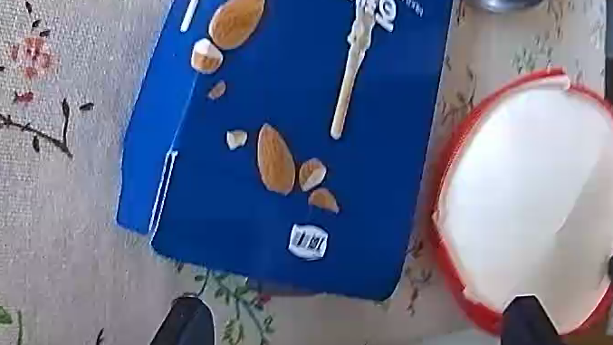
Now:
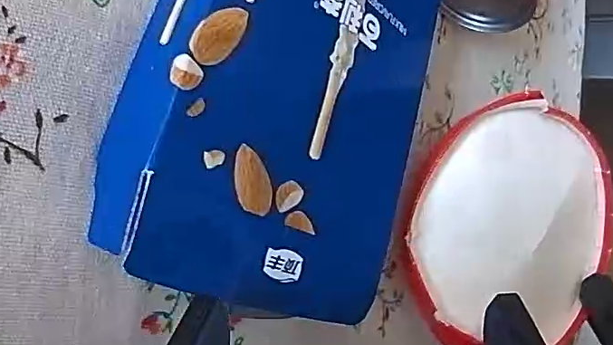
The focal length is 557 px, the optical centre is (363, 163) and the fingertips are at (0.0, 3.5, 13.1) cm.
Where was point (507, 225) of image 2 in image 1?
[532, 204]
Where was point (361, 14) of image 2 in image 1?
out of view
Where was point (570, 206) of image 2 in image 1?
[595, 186]
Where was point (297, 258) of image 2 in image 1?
[322, 235]
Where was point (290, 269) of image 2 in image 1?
[315, 245]
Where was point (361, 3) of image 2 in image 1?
out of view
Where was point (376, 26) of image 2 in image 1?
[392, 7]
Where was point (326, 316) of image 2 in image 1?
[354, 292]
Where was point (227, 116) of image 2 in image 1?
[248, 98]
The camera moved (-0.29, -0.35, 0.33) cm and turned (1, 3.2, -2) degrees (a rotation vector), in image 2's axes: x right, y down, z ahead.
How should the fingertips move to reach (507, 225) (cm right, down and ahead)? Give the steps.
Match in image 1: (532, 204)
Lens distortion: too large to triangulate
Depth by eye: about 24.1 cm
Right of the camera: about 6.4 cm
Down from the camera: about 2.7 cm
From the fingertips = (right, down, depth) - fingertips = (6.4, 2.7, 24.1) - (0.0, 3.5, 13.1) = (6.4, -0.8, 11.0) cm
Between the fingers? no
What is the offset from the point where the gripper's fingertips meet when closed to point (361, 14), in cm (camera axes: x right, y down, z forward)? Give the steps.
Match in image 1: out of view, so can't triangulate
Depth by eye: about 16.3 cm
Right of the camera = (x - centre x) * depth / focal length = (361 - 363) * 16.3 / 557 = -0.1 cm
Down from the camera = (y - centre y) * depth / focal length = (14 - 163) * 16.3 / 557 = -4.4 cm
From the fingertips = (right, down, depth) - fingertips = (-0.1, -4.4, 16.3) - (0.0, 3.5, 13.1) = (-0.1, -7.9, 3.2) cm
Between the fingers? no
